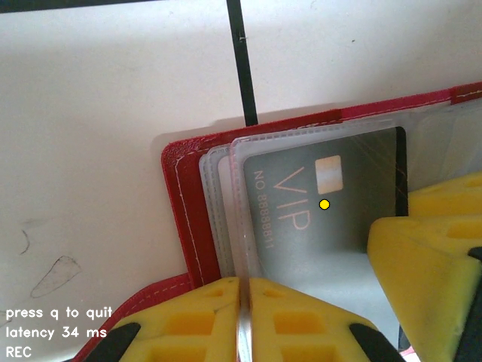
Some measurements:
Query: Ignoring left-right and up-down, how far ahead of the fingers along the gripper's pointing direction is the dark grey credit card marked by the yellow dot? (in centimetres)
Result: 1.2 cm
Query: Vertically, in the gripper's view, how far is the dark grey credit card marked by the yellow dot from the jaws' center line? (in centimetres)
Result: 2.5 cm up
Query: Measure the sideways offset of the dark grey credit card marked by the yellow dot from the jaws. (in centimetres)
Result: 2.5 cm to the right
